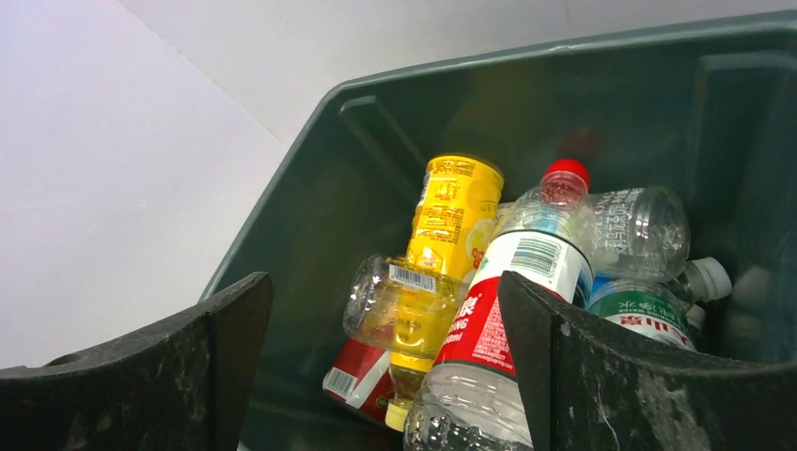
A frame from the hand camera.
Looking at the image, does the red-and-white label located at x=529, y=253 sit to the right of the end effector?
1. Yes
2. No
1. Yes
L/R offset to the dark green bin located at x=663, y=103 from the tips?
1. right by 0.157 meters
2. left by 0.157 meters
1. right by 0.157 meters
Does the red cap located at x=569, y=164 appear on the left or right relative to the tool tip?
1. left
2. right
2. right
